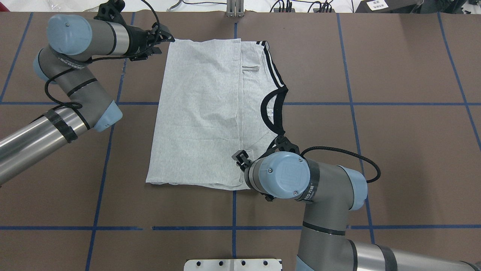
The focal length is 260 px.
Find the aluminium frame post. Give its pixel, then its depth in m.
(234, 8), 0.992 m
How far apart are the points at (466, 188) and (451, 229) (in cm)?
14.1
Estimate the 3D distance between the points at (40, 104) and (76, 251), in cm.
50.7
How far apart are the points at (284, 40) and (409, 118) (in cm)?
51.3
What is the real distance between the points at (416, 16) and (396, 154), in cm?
60.1
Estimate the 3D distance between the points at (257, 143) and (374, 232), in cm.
42.5
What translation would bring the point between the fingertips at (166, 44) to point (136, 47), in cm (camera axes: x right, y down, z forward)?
-3.1, 5.8, -15.1
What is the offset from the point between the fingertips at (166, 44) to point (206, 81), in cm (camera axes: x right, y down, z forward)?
10.9, 8.6, 11.9
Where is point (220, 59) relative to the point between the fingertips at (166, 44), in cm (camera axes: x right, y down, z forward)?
15.4, 0.5, 13.4
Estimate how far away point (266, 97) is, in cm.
90.0
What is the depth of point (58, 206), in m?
0.770
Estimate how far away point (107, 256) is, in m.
0.728
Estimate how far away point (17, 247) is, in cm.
73.2
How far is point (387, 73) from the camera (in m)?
0.944
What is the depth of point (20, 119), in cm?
86.2
